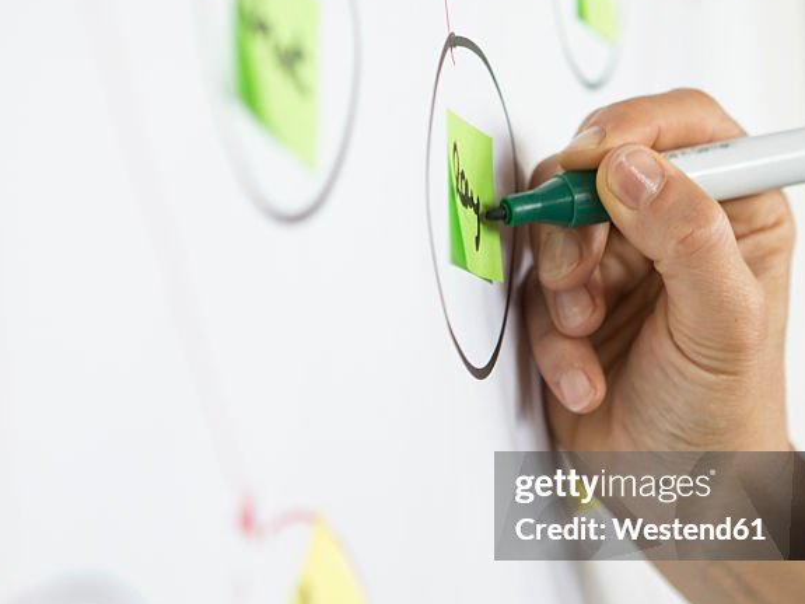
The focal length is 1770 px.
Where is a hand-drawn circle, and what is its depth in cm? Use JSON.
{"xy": [479, 360], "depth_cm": 57.0}
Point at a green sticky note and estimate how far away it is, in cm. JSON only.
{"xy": [277, 46], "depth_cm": 46.8}
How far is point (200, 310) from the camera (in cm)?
43.8
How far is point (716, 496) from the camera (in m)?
0.664
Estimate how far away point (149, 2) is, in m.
0.427
